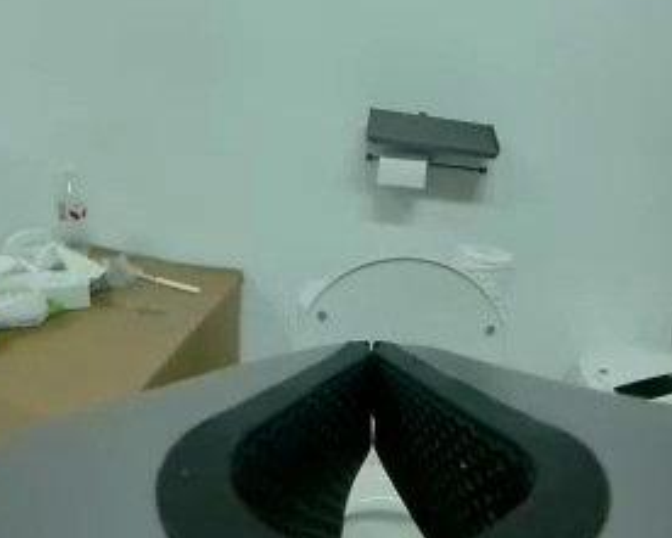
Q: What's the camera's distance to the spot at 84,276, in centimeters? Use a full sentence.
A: From where the picture was taken, the spot at 84,276 is about 66.6 cm away.
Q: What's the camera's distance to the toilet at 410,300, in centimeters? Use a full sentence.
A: From where the picture was taken, the toilet at 410,300 is about 59.7 cm away.
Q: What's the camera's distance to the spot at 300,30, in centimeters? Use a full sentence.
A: From where the picture was taken, the spot at 300,30 is about 70.4 cm away.
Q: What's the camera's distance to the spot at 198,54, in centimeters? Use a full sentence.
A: From where the picture was taken, the spot at 198,54 is about 73.8 cm away.
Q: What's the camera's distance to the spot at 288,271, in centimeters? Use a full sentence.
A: From where the picture was taken, the spot at 288,271 is about 90.8 cm away.
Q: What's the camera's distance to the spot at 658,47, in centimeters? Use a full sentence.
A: From where the picture was taken, the spot at 658,47 is about 64.2 cm away.
